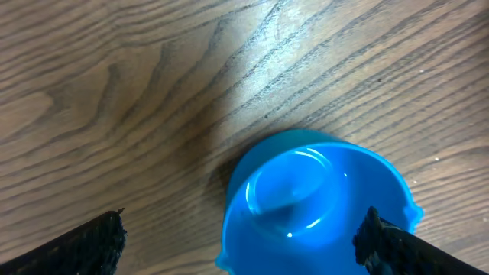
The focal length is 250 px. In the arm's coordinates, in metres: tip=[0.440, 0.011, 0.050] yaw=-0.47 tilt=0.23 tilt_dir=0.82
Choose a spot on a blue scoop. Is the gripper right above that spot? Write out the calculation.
Blue scoop: at (309, 179)
Going straight down, the gripper lands at: (238, 181)
Offset right in the picture ≈ 0.046 m
Offset up in the picture ≈ -0.006 m
Picture right, in the arm's axes = (cos(yaw), sin(yaw)) = (cos(-0.47), sin(-0.47)) = (0.892, -0.453)
Picture up, in the arm's axes = (-sin(yaw), cos(yaw)) = (0.453, 0.892)
Move = offset right · picture right + offset up · picture up = 0.046 · (0.892, -0.453) + (-0.006) · (0.453, 0.892) = (0.038, -0.026) m
Target = tip + move = (0.440, 0.011) + (0.038, -0.026) = (0.478, -0.015) m
Length of the move = √(0.038² + (-0.026)²) = 0.046 m
Lined up (within 0.02 m)? 0.046 ≥ 0.02, so no
